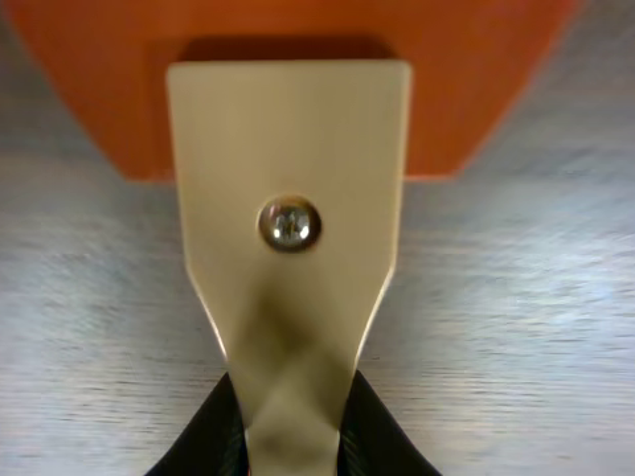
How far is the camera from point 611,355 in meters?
0.115

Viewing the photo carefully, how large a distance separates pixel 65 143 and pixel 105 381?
0.064m

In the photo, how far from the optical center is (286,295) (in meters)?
0.073

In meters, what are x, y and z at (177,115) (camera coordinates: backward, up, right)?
(-0.062, 0.018, -0.021)

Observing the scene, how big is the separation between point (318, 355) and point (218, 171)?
0.119ft

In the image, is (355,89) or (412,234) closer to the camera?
(355,89)

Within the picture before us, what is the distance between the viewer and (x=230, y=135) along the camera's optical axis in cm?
6.4

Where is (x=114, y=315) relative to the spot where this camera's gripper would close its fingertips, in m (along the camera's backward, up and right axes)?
(-0.003, 0.016, -0.042)

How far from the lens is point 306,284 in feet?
0.239

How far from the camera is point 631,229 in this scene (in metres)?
0.096

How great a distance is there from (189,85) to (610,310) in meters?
0.108

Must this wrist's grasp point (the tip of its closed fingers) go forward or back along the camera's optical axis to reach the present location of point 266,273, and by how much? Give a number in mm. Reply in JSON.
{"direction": "back", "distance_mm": 23}

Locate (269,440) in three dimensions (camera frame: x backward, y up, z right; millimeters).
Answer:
(-82, -39, -9)

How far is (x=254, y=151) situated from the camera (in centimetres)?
6.5

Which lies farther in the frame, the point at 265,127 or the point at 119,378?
the point at 119,378

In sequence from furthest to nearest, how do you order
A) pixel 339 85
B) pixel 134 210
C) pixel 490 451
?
pixel 490 451 > pixel 134 210 > pixel 339 85

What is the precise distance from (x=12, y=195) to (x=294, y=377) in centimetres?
6.6

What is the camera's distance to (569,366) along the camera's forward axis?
11.6 centimetres

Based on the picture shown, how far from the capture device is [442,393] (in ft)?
0.388

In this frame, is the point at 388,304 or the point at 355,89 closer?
the point at 355,89

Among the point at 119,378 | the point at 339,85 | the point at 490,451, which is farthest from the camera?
the point at 490,451

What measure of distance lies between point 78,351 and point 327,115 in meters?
0.086

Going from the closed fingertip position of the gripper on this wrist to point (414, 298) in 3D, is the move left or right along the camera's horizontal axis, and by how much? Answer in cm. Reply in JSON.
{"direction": "right", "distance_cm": 2.8}

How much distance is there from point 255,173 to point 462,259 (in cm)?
5.4

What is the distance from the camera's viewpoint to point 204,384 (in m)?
0.111

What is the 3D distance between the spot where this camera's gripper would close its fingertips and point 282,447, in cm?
1.4

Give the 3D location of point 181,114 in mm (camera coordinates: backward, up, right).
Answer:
(-62, 18, -20)
